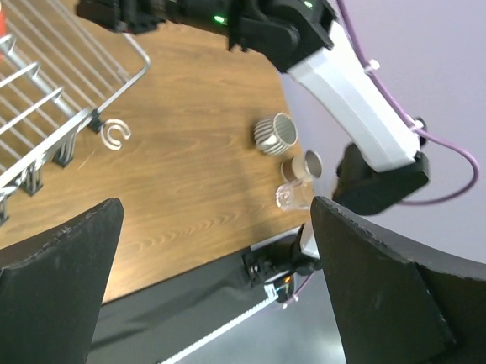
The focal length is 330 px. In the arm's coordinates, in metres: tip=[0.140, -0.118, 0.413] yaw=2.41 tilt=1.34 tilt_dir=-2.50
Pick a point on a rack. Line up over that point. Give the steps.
Rack: pixel (32, 128)
Spot straight below the gripper: (28, 265)
Error right in the image: about -0.035 m
Error up in the image: about 0.190 m
Image right, in the arm's axes = (cos(yaw), sin(yaw)) = (cos(2.41), sin(2.41)) = (-0.744, 0.668)
Image up, in the arm's axes = (-sin(yaw), cos(yaw)) = (-0.668, -0.744)
Move = error right * image right + error up * image up = -0.035 * (-0.744, 0.668) + 0.190 * (-0.668, -0.744) = (-0.101, -0.165) m
New position = tip + move = (0.140, -0.118) + (-0.101, -0.165) = (0.039, -0.283) m
Distance to move = sqrt((-0.101)^2 + (-0.165)^2) = 0.193 m
Lined up already (within 0.02 m)? 0.193 >= 0.02, so no
